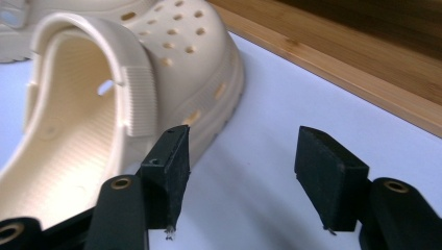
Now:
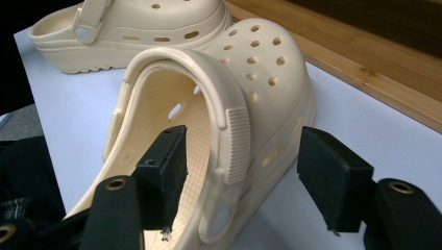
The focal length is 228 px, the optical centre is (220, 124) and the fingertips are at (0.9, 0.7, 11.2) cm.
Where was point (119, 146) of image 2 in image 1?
[39, 118]
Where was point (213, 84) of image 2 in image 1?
[109, 44]
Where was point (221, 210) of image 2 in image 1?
[131, 164]
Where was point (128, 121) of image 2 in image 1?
[45, 92]
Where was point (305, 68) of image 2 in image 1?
[230, 39]
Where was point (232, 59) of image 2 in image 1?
[154, 32]
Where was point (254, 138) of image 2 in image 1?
[167, 98]
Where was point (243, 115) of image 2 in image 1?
[144, 73]
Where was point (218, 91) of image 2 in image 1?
[114, 50]
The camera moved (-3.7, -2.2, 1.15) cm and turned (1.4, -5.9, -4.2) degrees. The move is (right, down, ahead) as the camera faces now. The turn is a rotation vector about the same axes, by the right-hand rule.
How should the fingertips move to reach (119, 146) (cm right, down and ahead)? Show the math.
Match in image 1: (39, 118)
Lens distortion: small
Corrected for the turn = (39, 118) rotated by (-1.4, 5.9, 4.2) degrees = (75, 112)
Disparity in x = 75 - 119 = -44 px
Pixels from centre = 75 - 220 = -145 px
Depth = (focal length × move right - pixels from centre × move ahead) / disparity = (228 × (-3.7) - (-145) × 1.15) / (-44) = (-843.6 - (-166.75)) / (-44) = -676.85 / (-44) = 15.4 cm
Right of the camera = (x - centre x) × depth / focal length = (119 - 220) × 15.4 / 228 = -6.8 cm
Down from the camera = (y - centre y) × depth / focal length = (146 - 124) × 15.4 / 228 = 1.5 cm
Offset = (right, down, depth) - fingertips = (-6.8, 1.5, 15.4) - (0.9, 0.7, 11.2) = (-7.7, 0.8, 4.2) cm
Between the fingers? no
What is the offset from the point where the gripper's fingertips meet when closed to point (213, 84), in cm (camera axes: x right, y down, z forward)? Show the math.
Match in image 1: (109, 44)
Lens distortion: small
Corrected for the turn = (109, 44) rotated by (-1.4, 5.9, 4.2) degrees = (143, 47)
Disparity in x = 143 - 213 = -70 px
Pixels from centre = 143 - 220 = -77 px
Depth = (focal length × move right - pixels from centre × move ahead) / disparity = (228 × (-3.7) - (-77) × 1.15) / (-70) = (-843.6 - (-88.55)) / (-70) = -755.05 / (-70) = 10.8 cm
Right of the camera = (x - centre x) × depth / focal length = (213 - 220) × 10.8 / 228 = -0.3 cm
Down from the camera = (y - centre y) × depth / focal length = (84 - 124) × 10.8 / 228 = -1.9 cm
Offset = (right, down, depth) - fingertips = (-0.3, -1.9, 10.8) - (0.9, 0.7, 11.2) = (-1.2, -2.6, -0.4) cm
Between the fingers? no
